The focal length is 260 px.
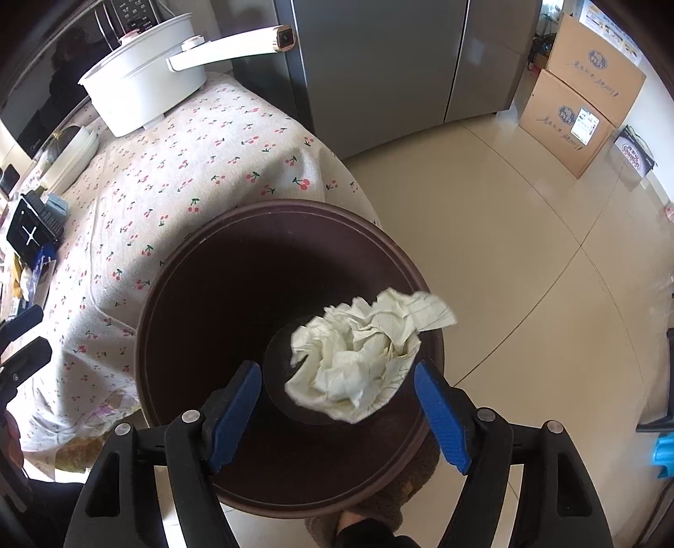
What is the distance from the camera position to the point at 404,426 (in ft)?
0.548

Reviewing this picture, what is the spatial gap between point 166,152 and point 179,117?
0.352ft

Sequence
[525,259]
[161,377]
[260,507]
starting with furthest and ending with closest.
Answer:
[525,259], [161,377], [260,507]

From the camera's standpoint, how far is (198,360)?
10.01 inches

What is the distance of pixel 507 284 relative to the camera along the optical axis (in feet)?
1.550

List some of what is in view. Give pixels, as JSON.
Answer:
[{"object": "grey fridge", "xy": [379, 63]}, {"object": "crumpled white paper", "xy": [362, 358]}]

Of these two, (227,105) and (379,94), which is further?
(379,94)

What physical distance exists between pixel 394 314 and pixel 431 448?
320 mm

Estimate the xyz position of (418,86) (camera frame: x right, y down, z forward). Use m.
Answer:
(0.181, -0.474, 0.421)

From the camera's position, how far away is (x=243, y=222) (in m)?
0.218

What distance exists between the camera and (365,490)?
13.7 centimetres

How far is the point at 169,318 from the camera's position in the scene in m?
0.213

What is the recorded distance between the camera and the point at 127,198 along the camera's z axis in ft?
0.679

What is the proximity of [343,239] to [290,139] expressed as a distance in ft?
0.365

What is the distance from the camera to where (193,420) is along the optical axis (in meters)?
0.067

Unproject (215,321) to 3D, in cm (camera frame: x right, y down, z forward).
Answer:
(-14.4, 2.9, 27.9)

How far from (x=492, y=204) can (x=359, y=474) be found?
0.638m
